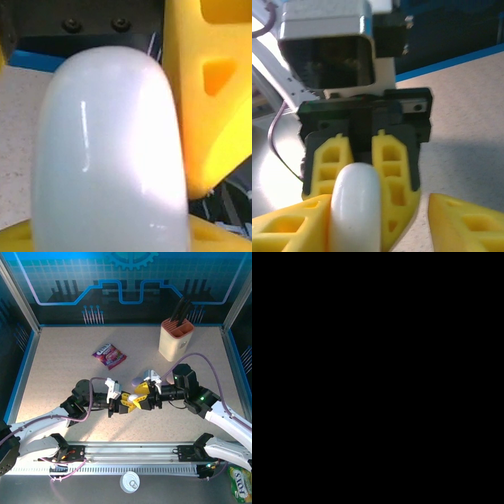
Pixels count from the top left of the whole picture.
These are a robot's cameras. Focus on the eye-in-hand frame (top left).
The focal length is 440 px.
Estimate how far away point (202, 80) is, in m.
0.066
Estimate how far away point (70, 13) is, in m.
0.138
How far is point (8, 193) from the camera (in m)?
0.430
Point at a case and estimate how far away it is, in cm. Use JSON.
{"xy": [109, 184], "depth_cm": 5.3}
